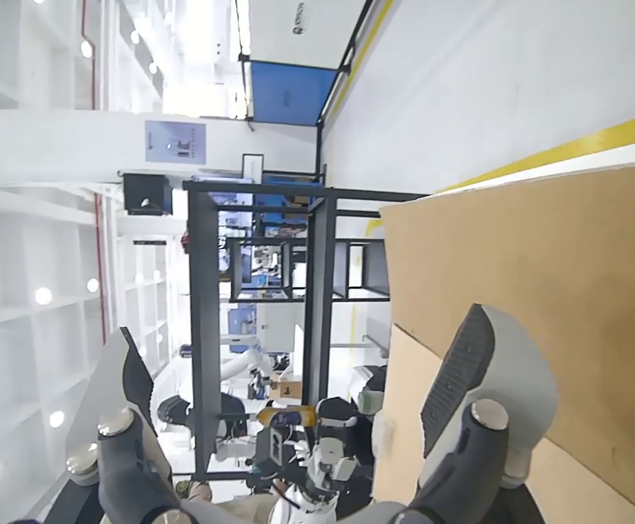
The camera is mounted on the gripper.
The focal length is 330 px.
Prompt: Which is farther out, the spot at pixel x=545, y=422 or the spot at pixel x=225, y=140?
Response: spot at pixel x=225, y=140

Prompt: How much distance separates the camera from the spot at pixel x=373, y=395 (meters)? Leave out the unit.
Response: 1.146

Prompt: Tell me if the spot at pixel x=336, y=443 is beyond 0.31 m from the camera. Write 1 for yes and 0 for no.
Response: 1

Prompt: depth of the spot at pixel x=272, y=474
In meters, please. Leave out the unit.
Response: 0.477

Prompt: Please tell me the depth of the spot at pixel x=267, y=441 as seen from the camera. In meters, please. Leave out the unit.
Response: 0.494

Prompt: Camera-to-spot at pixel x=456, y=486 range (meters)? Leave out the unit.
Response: 0.059

